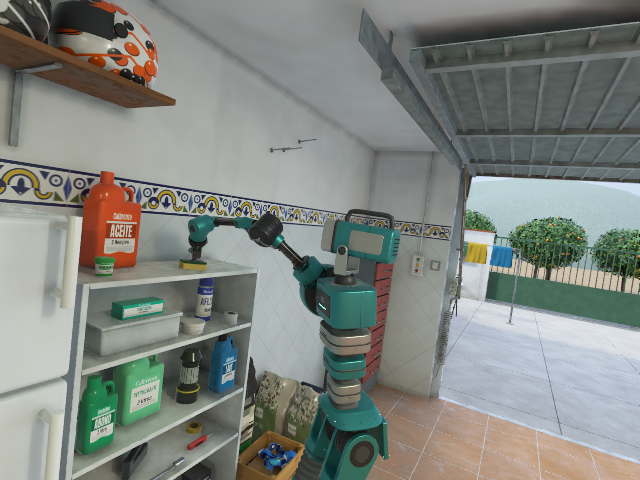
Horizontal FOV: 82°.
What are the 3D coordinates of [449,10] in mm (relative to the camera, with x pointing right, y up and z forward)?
(430, 762, 1222)

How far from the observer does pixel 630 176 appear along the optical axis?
2.608 metres

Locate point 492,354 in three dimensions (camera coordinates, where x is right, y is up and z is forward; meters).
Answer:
(2.272, -1.508, 4.845)

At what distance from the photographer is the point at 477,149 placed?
8.150ft

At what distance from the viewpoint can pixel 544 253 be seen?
13.236 meters

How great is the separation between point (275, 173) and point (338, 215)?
0.944 metres

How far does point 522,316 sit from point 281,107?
7.554 m

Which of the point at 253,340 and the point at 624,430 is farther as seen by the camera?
the point at 624,430

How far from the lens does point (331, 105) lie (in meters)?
2.360

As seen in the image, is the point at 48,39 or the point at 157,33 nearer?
the point at 48,39

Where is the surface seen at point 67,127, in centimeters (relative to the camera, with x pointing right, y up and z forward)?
(-82.5, 36.8, 120.2)

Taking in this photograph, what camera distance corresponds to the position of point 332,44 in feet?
5.099

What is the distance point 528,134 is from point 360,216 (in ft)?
5.547

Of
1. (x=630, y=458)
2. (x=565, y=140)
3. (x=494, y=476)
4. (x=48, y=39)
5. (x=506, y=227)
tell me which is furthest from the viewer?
(x=506, y=227)

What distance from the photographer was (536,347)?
5458mm

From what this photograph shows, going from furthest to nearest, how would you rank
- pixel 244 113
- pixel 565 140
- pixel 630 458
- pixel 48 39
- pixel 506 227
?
pixel 506 227, pixel 630 458, pixel 565 140, pixel 244 113, pixel 48 39

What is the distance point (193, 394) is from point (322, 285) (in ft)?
2.685

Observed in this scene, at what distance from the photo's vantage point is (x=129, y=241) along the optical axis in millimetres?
1313

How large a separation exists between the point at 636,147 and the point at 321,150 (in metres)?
1.847

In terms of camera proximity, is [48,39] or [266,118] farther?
[266,118]

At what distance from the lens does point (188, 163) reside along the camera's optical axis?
5.397 ft

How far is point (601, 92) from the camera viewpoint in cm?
146.5

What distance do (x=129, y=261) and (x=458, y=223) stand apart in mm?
2733
